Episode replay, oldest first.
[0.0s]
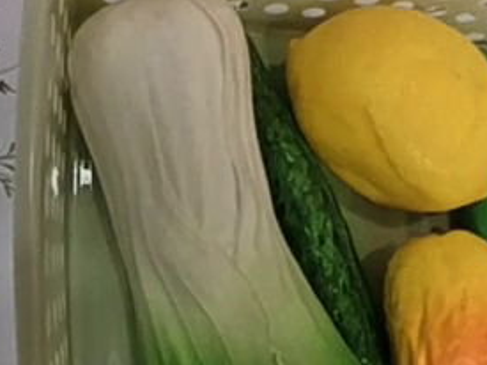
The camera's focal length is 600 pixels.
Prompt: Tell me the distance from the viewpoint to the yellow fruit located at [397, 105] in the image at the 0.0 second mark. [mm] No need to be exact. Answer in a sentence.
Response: The camera is 185 millimetres from the yellow fruit located at [397, 105] in the image at the 0.0 second mark.

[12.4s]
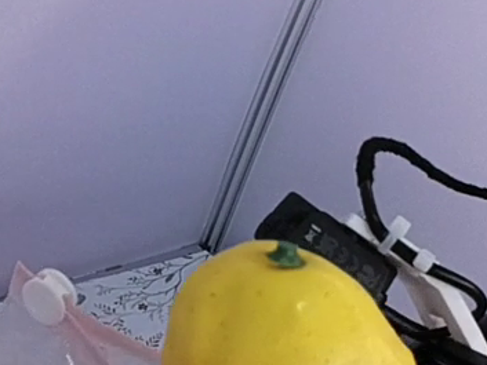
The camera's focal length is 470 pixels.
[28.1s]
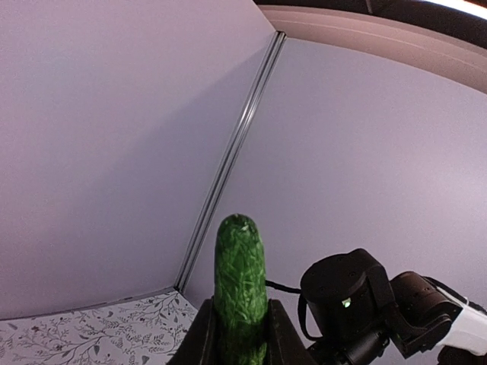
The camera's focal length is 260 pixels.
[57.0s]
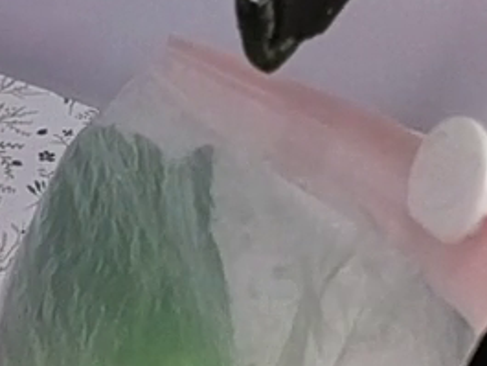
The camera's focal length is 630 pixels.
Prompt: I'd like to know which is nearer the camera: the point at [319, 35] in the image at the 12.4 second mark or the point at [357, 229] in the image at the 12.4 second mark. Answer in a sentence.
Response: The point at [357, 229] in the image at the 12.4 second mark is closest.

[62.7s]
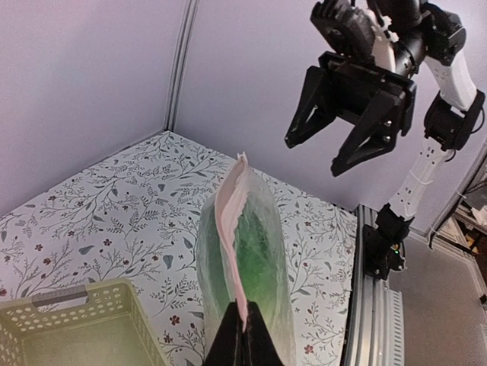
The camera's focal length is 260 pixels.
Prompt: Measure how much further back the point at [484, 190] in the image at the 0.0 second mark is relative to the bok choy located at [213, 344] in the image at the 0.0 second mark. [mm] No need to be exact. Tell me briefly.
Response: 37 millimetres farther.

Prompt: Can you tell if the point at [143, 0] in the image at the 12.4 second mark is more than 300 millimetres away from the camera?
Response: yes

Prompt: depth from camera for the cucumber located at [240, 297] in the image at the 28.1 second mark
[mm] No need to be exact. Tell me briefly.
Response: Looks like 79 millimetres.

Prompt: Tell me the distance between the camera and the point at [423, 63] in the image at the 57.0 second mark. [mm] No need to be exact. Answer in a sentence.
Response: I'd estimate 643 millimetres.

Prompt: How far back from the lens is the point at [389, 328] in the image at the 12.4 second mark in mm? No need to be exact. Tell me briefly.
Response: About 81 millimetres from the camera.

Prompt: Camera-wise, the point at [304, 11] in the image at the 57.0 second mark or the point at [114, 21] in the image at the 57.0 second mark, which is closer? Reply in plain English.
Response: Closer: the point at [304, 11] in the image at the 57.0 second mark

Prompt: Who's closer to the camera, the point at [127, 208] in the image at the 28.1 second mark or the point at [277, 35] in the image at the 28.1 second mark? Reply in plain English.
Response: Going with the point at [127, 208] in the image at the 28.1 second mark.

